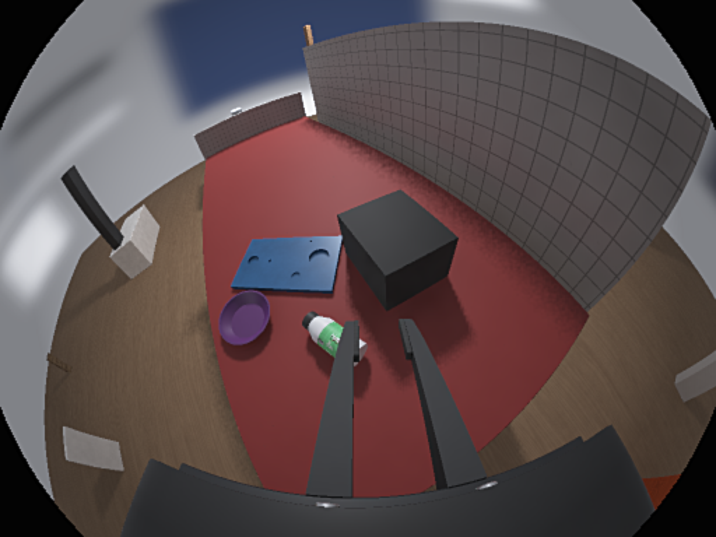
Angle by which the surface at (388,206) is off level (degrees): 0
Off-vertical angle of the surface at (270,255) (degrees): 90
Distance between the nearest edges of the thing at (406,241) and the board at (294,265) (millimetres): 10
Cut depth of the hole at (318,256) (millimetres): 7
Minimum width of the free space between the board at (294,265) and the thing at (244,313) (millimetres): 15
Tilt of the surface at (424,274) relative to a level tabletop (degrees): 90
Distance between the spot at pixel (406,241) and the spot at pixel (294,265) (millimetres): 227
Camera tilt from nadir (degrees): 39
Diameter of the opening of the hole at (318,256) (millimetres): 41
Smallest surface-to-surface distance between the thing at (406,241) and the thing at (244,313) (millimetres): 169
